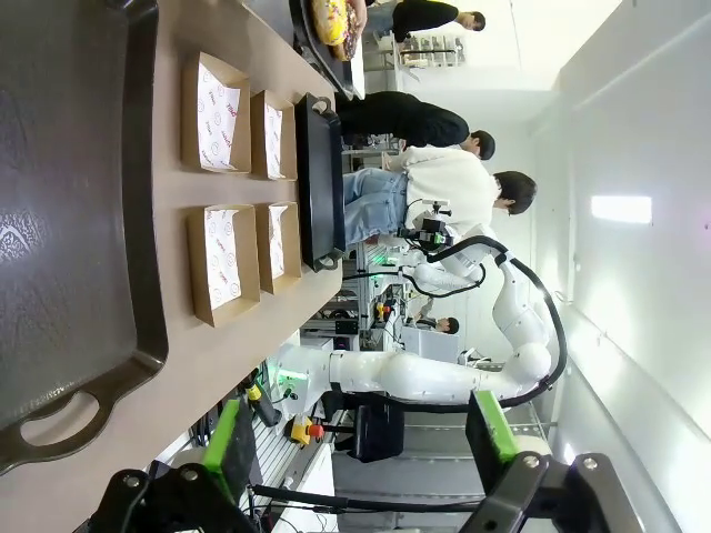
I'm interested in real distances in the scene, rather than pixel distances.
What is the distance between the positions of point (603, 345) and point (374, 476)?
265.5 cm

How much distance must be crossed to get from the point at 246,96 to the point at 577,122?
160.65 inches

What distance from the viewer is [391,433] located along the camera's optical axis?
351.5cm

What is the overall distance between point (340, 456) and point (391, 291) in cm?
226.7

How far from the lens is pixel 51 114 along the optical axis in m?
0.237

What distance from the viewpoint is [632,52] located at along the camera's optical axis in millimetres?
2342

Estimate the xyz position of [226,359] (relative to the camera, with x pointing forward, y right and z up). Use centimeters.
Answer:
(52.9, -17.8, -12.0)

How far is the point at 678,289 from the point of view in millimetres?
2090

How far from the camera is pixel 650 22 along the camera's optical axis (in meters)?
1.996

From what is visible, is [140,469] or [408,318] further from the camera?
[408,318]

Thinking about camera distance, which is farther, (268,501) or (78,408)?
(268,501)

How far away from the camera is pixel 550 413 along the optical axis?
4238 mm

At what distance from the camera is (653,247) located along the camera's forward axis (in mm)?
2398

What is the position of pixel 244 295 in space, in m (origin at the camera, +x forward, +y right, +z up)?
(0.577, -0.162, -0.035)

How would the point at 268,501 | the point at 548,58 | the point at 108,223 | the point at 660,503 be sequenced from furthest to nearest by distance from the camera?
the point at 548,58, the point at 660,503, the point at 268,501, the point at 108,223

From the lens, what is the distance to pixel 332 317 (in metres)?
2.755

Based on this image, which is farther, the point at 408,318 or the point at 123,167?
the point at 408,318

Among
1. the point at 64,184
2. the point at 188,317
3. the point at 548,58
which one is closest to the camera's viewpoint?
the point at 64,184

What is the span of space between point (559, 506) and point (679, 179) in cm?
297.4

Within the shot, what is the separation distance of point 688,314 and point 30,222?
298.9 cm

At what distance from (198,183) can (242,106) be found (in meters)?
0.145

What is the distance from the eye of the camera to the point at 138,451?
1.114ft

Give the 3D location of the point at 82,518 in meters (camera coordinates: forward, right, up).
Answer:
(0.247, -0.240, -0.217)
